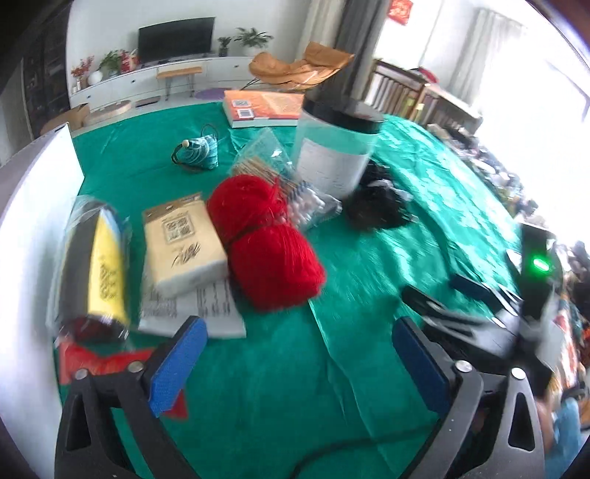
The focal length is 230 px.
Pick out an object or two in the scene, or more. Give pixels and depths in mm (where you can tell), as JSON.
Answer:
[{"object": "green tablecloth", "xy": [280, 376], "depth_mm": 147}, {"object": "white board", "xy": [37, 206]}, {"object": "small teal pouch", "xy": [201, 151], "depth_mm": 238}, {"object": "tissue pack", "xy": [183, 243], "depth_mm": 145}, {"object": "orange book", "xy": [266, 107], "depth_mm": 371}]

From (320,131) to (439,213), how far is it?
0.253 meters

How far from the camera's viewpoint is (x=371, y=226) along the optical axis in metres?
0.233

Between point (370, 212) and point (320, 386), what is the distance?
0.571ft

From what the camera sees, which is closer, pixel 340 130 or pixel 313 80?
pixel 340 130

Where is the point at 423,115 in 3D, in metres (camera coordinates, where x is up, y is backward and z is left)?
(1.834, -2.278, -1.673)

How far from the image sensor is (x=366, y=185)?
0.250m

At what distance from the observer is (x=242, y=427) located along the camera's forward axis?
119mm

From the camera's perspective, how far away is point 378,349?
0.172 metres

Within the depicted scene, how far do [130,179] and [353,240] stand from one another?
0.294 m

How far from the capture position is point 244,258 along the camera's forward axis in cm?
15.0

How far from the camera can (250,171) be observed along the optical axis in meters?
0.228

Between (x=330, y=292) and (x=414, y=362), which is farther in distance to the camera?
(x=330, y=292)

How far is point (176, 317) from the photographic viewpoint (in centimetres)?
14.2

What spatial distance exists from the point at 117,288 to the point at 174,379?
95mm

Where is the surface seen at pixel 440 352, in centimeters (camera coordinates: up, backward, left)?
(-4.0, -7.3, -5.8)

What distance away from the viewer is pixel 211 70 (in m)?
1.745

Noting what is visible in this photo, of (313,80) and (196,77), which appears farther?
(196,77)
